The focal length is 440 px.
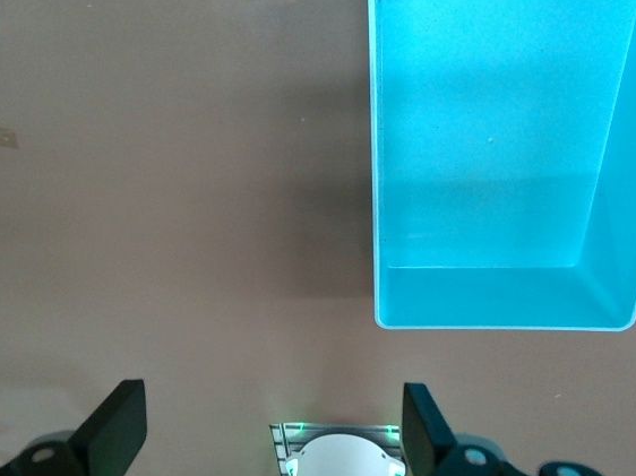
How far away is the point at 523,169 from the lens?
45.4 centimetres

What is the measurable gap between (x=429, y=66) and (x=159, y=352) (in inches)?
20.46

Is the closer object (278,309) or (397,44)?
(397,44)

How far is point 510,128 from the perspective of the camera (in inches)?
17.20

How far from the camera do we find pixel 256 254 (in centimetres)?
53.8

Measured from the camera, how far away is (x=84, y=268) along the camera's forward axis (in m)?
0.575

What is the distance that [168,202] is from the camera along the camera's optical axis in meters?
0.516

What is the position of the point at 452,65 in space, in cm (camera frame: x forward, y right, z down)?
(41.5, 12.7, -16.4)

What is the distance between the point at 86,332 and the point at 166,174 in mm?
299

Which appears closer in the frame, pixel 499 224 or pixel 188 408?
pixel 499 224

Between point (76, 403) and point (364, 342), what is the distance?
1.622ft

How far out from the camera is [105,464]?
0.390 ft

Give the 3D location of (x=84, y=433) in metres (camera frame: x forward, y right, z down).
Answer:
(0.115, -0.062, 0.052)

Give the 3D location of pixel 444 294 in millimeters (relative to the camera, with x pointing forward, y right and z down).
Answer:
(475, 135, 61)

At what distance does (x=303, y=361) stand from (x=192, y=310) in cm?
16.8

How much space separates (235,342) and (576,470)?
0.545m

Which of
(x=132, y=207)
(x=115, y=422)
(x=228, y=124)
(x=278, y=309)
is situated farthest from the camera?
(x=278, y=309)

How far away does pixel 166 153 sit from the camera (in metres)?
0.487

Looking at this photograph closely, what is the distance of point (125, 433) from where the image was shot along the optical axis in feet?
0.434

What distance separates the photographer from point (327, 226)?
509 mm

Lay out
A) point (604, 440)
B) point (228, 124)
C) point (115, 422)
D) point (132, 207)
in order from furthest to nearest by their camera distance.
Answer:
point (604, 440) → point (132, 207) → point (228, 124) → point (115, 422)

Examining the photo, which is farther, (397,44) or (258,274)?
(258,274)

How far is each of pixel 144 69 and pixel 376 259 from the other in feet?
1.009
